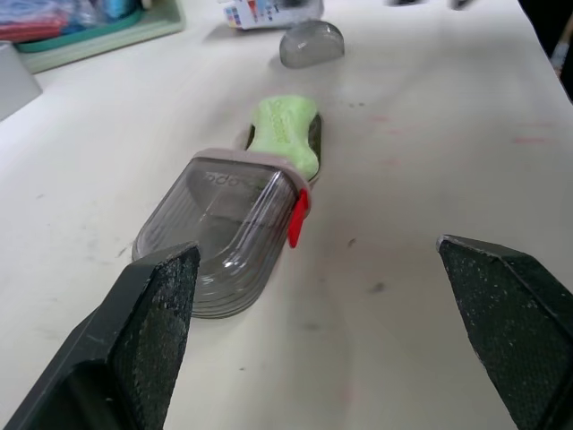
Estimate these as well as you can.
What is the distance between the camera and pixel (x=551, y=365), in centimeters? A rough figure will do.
about 6 cm
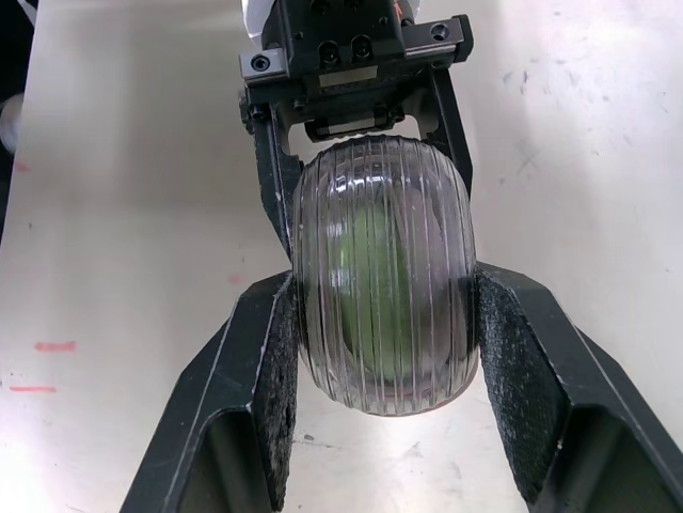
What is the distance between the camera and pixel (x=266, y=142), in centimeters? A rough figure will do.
about 13 cm
